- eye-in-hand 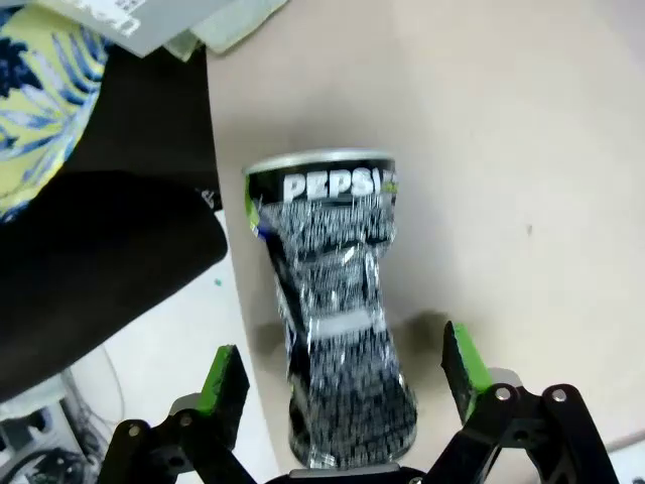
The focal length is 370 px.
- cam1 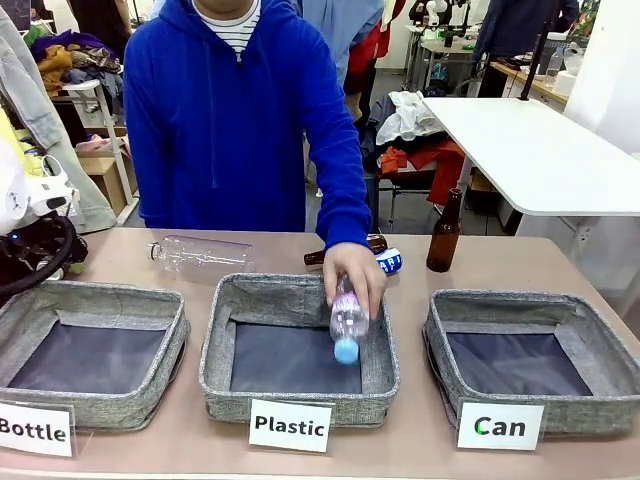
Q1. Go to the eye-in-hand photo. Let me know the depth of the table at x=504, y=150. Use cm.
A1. about 13.8 cm

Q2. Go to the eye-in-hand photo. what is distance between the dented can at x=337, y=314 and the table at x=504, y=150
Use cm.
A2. about 9.8 cm

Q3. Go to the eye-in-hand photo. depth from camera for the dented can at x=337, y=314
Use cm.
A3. about 11.1 cm

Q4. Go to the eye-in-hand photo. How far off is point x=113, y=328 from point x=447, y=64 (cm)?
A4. about 28.9 cm

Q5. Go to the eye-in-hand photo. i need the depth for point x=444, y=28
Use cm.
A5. about 13.2 cm

